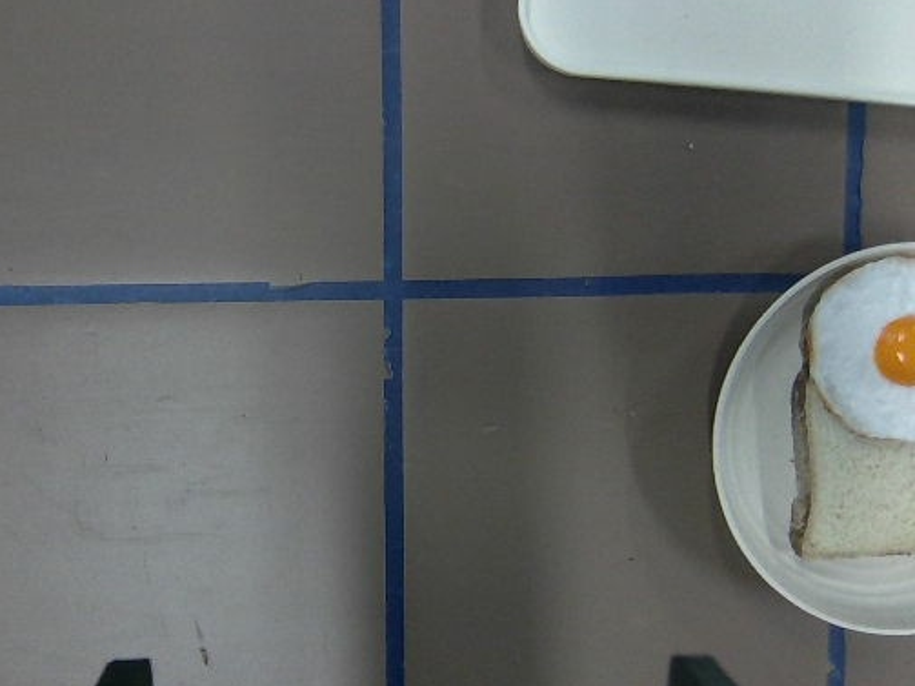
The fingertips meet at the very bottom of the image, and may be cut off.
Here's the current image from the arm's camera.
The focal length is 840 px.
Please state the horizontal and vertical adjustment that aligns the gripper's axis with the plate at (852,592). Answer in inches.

right by 10.3 inches / down by 3.5 inches

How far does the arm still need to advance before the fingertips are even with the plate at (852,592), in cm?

27.9 centimeters

